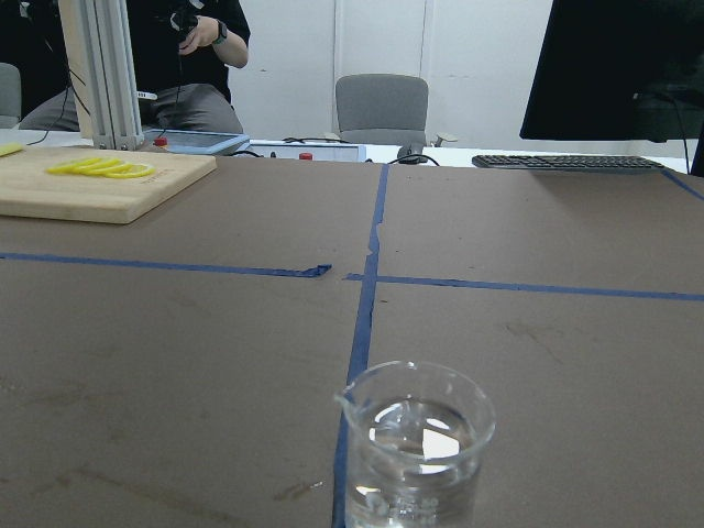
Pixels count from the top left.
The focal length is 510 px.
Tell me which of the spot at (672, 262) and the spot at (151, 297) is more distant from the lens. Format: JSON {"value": "spot at (672, 262)"}
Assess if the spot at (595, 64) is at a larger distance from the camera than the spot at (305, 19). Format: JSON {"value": false}
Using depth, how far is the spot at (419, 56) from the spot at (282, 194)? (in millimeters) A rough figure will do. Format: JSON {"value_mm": 2126}
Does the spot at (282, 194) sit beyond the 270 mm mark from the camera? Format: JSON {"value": true}
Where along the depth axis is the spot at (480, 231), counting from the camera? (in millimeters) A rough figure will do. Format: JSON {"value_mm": 506}
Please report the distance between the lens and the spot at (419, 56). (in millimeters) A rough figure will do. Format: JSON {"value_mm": 2474}
